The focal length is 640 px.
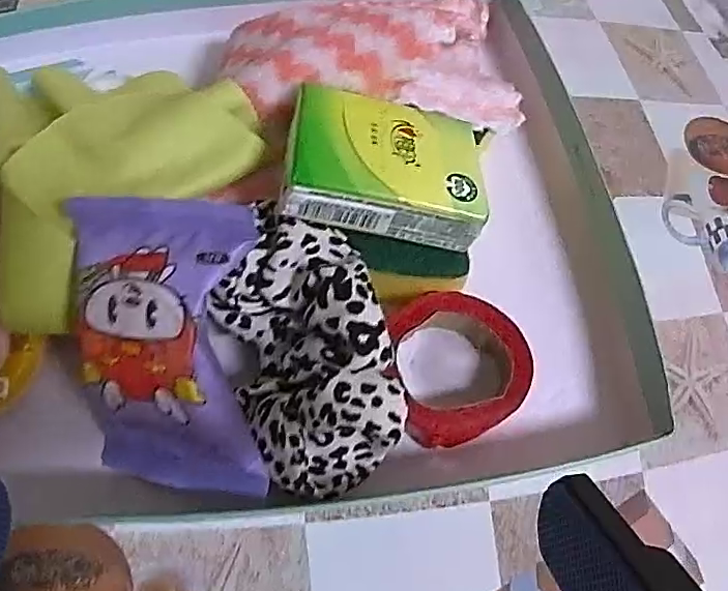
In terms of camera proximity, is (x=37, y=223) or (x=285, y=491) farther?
(x=285, y=491)

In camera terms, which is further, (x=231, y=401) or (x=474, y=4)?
(x=474, y=4)

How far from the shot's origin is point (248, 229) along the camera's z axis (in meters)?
0.165

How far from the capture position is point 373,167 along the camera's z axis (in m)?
0.191

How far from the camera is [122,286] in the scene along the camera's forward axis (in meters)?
0.165

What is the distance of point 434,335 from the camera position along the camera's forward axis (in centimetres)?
23.8

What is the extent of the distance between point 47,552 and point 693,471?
25.0 centimetres

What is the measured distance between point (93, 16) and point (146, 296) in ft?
0.599

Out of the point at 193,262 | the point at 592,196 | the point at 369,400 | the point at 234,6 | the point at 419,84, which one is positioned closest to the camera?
the point at 193,262

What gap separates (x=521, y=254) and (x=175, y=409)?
155 mm

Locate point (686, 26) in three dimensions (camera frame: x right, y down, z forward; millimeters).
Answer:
(214, -169, 347)

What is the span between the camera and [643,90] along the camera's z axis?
1.031 ft

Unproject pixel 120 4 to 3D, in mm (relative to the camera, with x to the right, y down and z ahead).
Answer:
(-112, -139, 263)

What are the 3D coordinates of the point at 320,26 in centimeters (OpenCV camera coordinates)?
(-1.4, -9.9, 22.0)

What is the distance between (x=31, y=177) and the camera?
0.179m

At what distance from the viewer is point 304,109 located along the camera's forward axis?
0.196 meters

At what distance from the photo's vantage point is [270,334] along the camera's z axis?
0.682 ft

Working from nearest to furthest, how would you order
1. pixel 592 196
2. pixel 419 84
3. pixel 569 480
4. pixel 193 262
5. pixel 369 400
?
pixel 569 480
pixel 193 262
pixel 369 400
pixel 419 84
pixel 592 196

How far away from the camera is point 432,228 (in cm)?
20.0

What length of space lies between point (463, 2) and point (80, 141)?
20.1cm

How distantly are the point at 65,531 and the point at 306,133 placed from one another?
158 mm

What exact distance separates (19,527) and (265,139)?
0.164 meters

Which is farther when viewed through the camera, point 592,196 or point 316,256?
point 592,196
